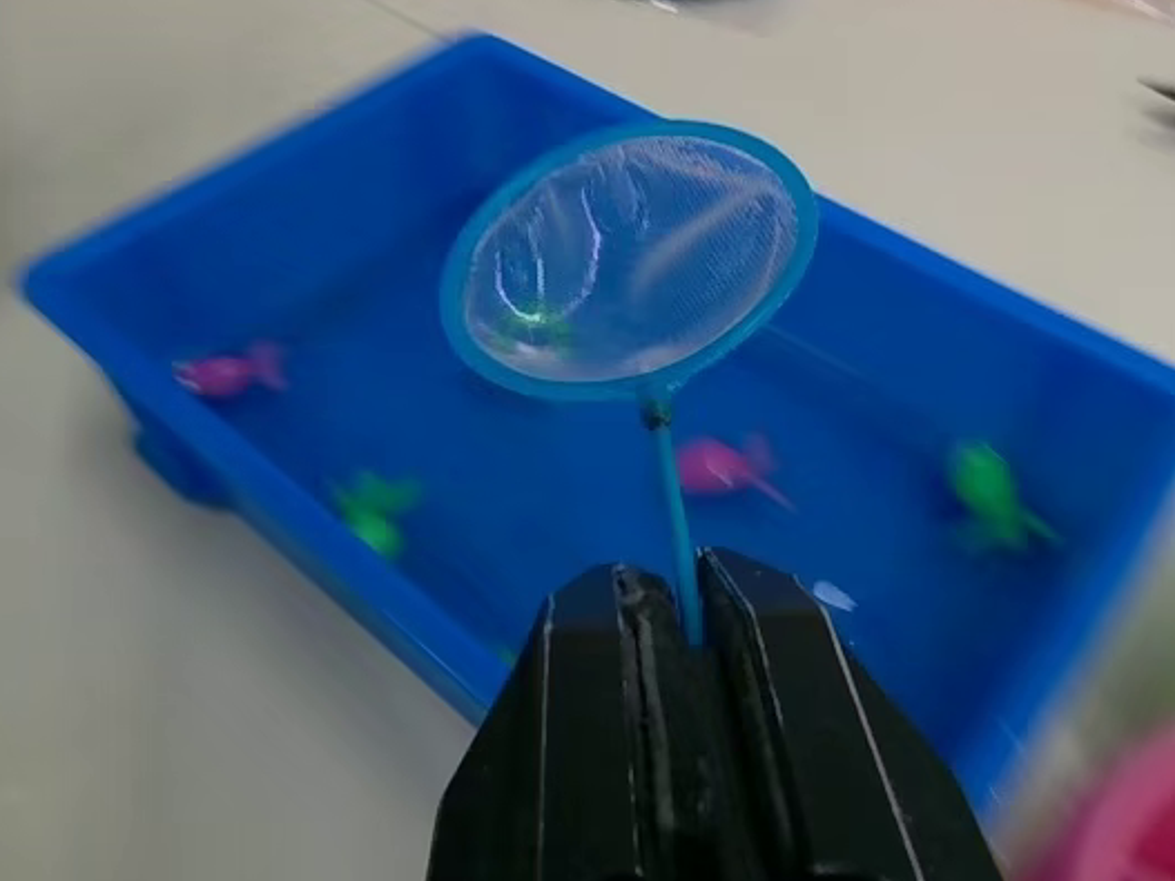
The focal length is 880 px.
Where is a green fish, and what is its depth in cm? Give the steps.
Pixel: (979, 473)
Edges: (955, 451), (1023, 550)
Apparent size = sqrt((1023 - 955)**2 + (550 - 451)**2) = 120 px
Real size ~ 3.8 cm
Distance from the camera = focal length * real size / apparent size = 880 * 3.8 / 120 = 27.9 cm
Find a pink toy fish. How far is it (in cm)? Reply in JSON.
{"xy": [712, 467], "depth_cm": 28.3}
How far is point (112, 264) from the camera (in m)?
0.274
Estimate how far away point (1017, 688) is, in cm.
19.0
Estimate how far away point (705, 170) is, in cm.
17.6
